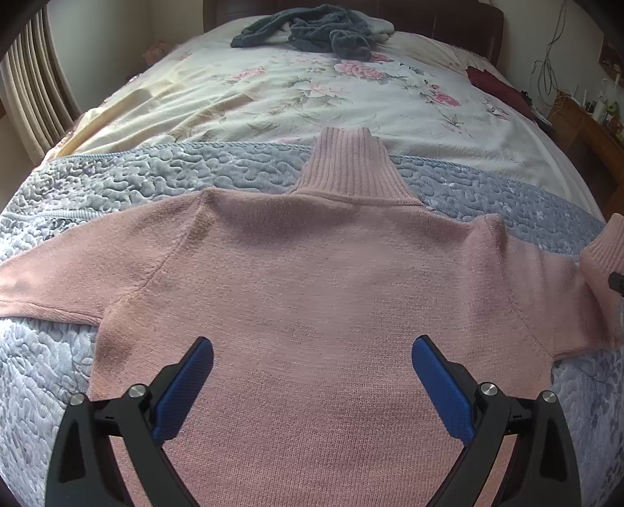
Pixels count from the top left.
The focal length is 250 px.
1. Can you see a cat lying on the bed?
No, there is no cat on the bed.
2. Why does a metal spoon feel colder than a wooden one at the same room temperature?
Metal conducts heat away from your hand faster than wood does.
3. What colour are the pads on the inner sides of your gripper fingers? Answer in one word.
Blue
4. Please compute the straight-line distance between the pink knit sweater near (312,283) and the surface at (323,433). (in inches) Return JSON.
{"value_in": 5.1}
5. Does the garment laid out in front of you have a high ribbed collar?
Yes, it has a high ribbed collar.
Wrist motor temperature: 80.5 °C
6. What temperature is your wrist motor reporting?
80.5 °C
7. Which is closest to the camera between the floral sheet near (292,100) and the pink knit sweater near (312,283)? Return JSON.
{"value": "pink knit sweater"}
